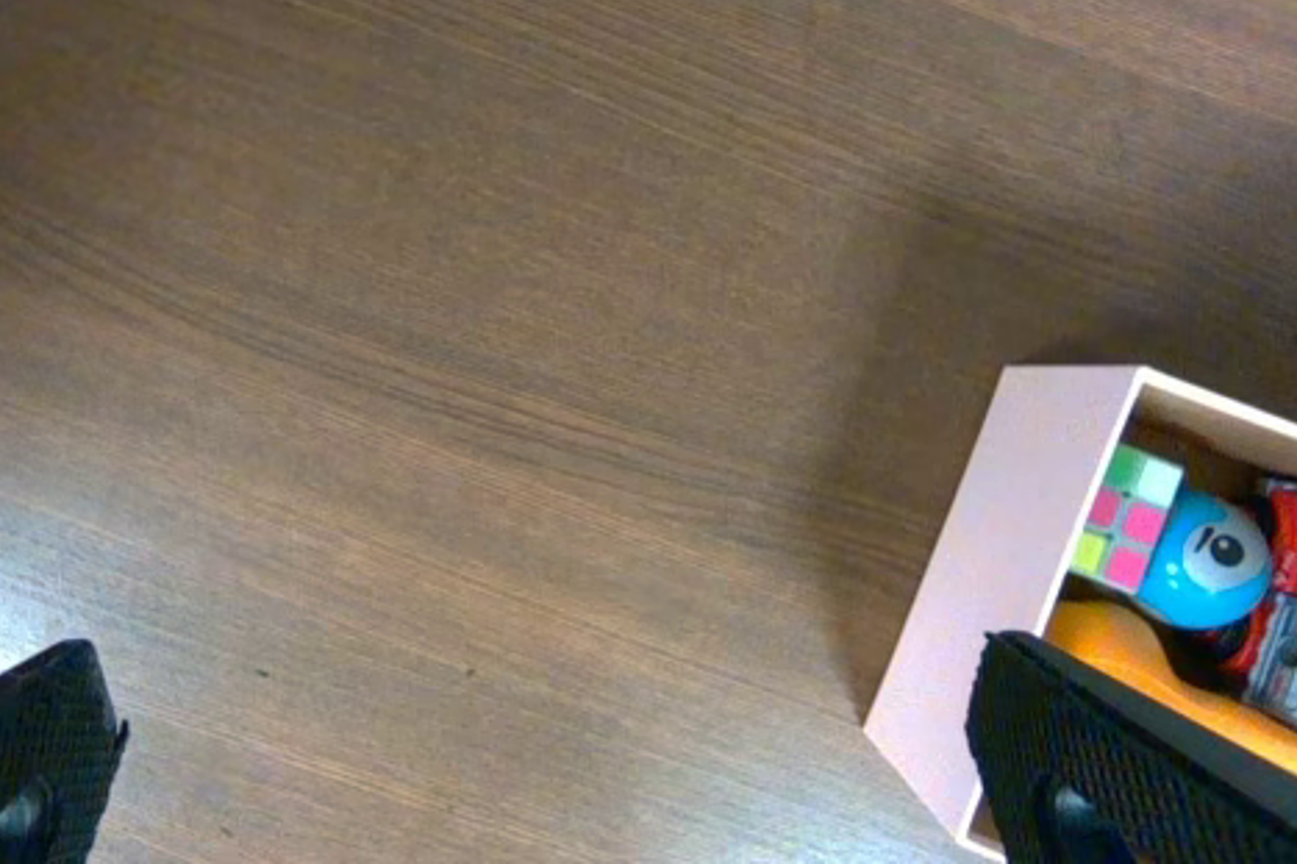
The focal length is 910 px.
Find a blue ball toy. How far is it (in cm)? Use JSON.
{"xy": [1206, 582], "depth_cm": 36.9}
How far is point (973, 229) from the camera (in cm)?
43.0
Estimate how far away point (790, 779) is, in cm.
42.6
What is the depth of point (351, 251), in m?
0.434
